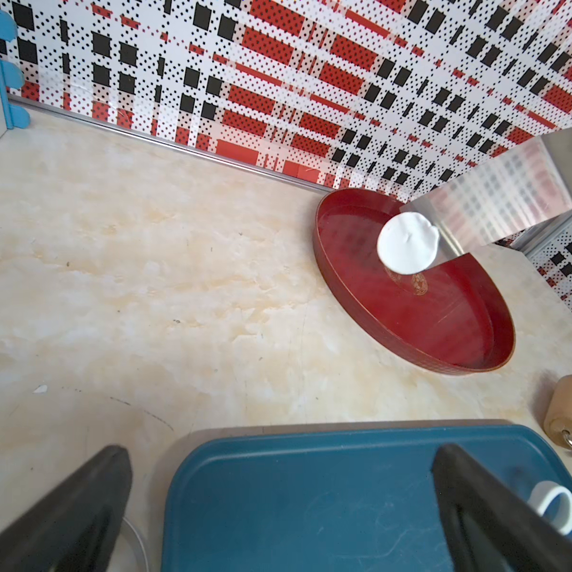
> On a slide of this picture viewed from its printed side, which way from the dough is the wooden roller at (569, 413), right or left?
Options: right | left
right
> In image pixel coordinates, with x growing rightward, does the wooden roller have a smaller x value than the dough?
Options: no | yes
no
> Rotating the picture 90 degrees counterclockwise, which would sit farther right, the dough or the wooden roller?
Options: the wooden roller | the dough
the wooden roller
> When handing tools across in bottom-to-top image order, which of the dough or the wooden roller passes over last?
Options: the wooden roller | the dough
the dough
